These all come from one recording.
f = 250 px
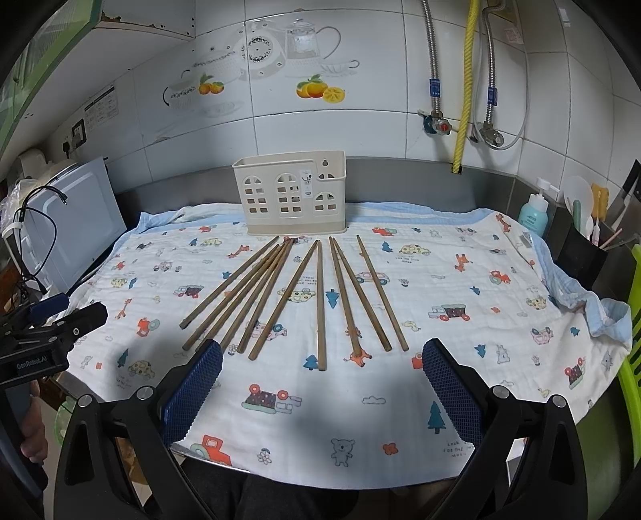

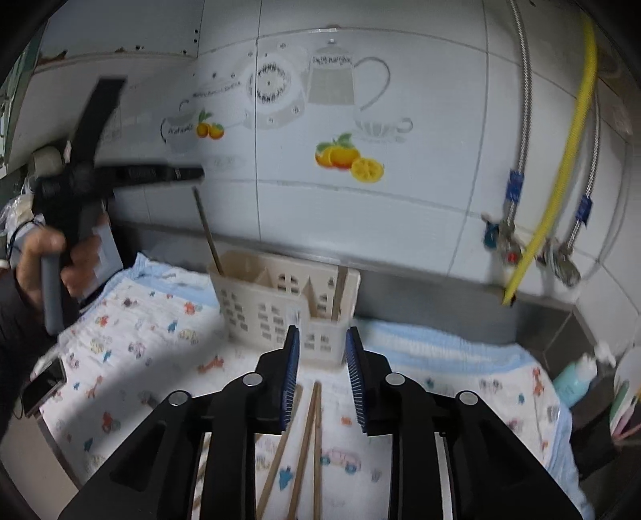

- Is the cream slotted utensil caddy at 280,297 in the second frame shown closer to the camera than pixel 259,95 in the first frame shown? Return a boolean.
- True
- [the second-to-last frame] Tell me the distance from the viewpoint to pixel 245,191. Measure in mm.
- Around 412 mm.
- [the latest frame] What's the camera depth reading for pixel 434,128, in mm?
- Around 259 mm.
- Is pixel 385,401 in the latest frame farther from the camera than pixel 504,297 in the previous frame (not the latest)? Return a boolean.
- False
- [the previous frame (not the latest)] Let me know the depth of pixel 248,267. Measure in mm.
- Around 388 mm.
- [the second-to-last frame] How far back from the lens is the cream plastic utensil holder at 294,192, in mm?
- Around 402 mm.
